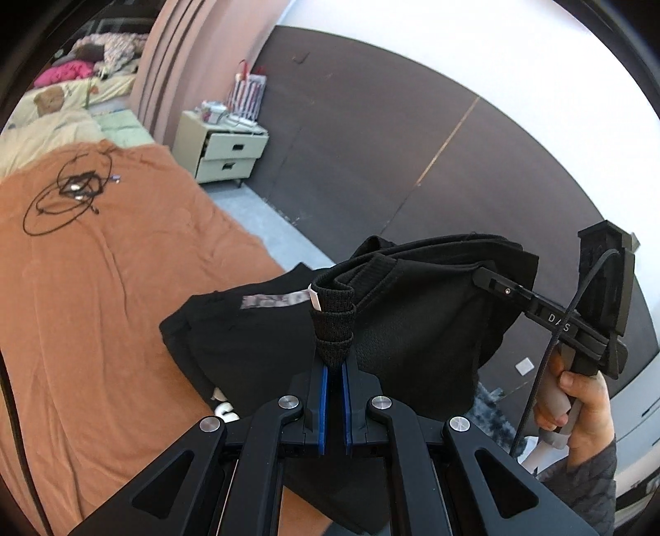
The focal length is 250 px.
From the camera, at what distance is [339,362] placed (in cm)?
9.8

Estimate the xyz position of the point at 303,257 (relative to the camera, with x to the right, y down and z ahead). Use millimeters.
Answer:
(-141, -138, 1300)

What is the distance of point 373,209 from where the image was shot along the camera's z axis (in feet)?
3.81

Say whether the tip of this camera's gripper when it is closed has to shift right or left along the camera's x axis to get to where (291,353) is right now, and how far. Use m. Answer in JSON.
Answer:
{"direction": "left", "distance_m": 0.049}

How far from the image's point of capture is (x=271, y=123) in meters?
1.24

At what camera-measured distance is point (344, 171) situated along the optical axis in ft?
3.79

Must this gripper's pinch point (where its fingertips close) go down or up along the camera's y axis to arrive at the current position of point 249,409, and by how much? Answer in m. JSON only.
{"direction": "down", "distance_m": 0.102}

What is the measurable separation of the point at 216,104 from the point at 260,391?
1.39 metres

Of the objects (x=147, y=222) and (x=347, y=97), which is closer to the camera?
(x=147, y=222)

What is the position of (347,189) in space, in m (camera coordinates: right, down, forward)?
(0.082, -0.464, 1.187)

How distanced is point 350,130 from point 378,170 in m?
0.25

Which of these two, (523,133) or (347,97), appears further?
(347,97)

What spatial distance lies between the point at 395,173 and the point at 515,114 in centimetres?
65.1

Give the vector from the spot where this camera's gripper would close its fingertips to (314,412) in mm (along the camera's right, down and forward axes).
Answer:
(-5, 5, -60)

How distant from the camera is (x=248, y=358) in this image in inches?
10.88

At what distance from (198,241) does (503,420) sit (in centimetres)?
173.1

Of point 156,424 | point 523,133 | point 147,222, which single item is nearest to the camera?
point 156,424

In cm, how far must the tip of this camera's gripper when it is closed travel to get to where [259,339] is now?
19.3

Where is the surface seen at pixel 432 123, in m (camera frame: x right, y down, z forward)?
(0.440, -0.697, 0.869)

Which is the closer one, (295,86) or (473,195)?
(473,195)

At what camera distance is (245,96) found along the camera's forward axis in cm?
110.0

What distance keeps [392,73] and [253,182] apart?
3.382ft

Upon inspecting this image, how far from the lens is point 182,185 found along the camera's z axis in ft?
1.78

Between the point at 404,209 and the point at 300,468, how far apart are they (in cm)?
109.0

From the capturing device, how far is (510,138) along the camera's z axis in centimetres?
72.2

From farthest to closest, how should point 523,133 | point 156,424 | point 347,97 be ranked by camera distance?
point 347,97, point 523,133, point 156,424

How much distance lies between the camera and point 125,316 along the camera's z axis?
28.4 cm
